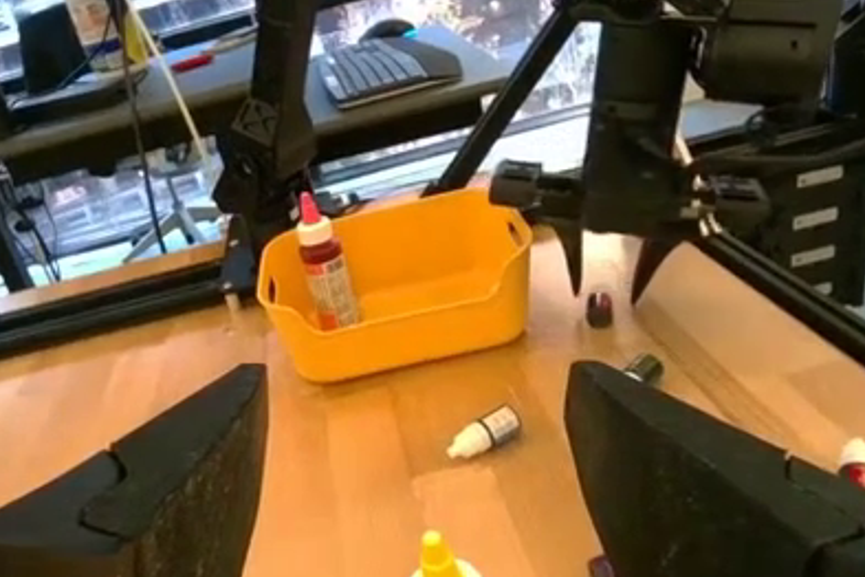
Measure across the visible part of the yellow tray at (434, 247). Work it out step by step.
True size ≈ 18.8 cm
Edge pixels: (268, 314), (528, 256)
Apparent size = sqrt((528 - 268)^2 + (314 - 256)^2) = 266 px
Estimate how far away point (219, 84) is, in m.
1.005
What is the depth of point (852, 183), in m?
0.696
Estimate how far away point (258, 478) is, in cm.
9.9
